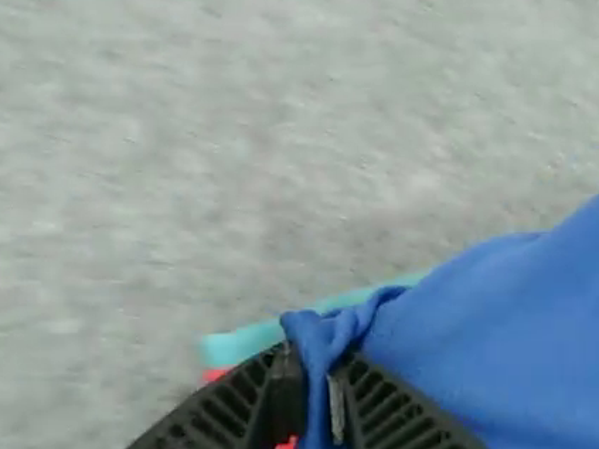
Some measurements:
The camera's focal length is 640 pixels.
am i right that pixel x=132, y=296 is further from camera than pixel x=334, y=41
Write 1 for yes and 0 for no.
Answer: 0
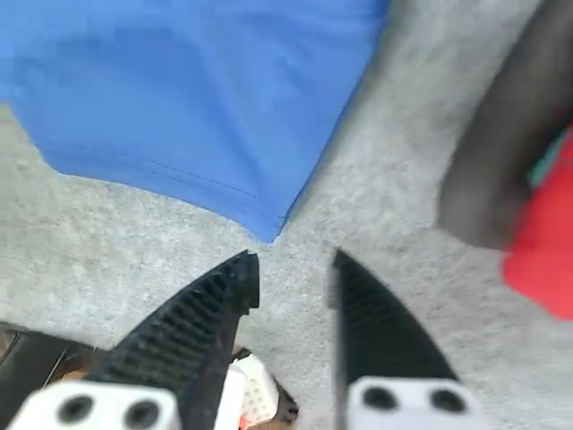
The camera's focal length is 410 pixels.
am i right that pixel x=542, y=322 is further from camera than pixel x=178, y=176
Write 1 for yes and 0 for no.
Answer: 1
